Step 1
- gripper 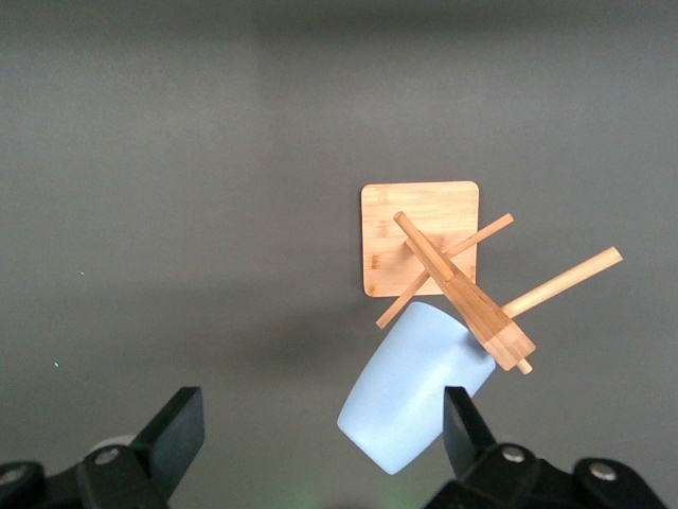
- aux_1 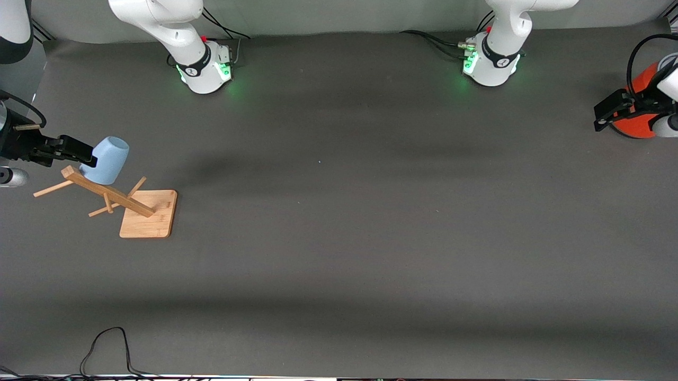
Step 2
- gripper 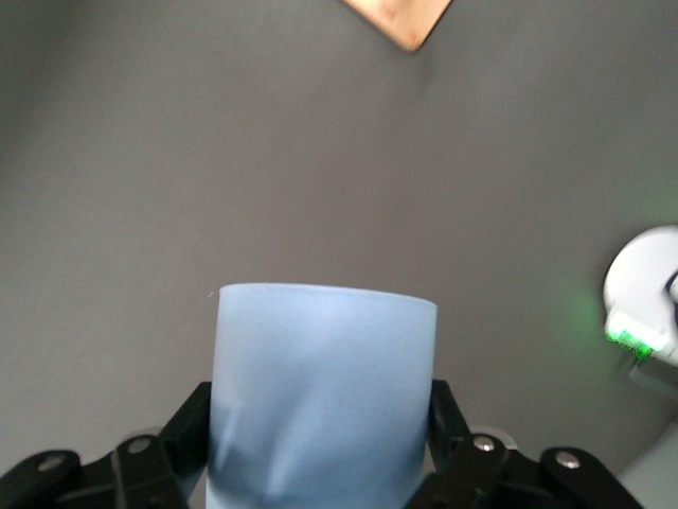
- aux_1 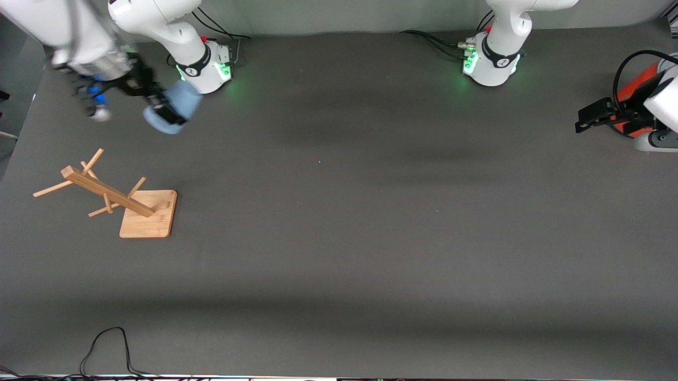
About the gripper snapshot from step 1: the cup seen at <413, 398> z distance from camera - 10.7 inches
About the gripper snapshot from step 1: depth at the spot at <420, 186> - 22.2 inches
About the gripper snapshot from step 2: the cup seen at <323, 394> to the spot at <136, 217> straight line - 20.3 inches
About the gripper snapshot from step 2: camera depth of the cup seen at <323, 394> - 4.4 inches
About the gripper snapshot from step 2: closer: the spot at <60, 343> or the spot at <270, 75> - The spot at <270, 75>
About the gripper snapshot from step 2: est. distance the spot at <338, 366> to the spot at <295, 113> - 18.1 inches
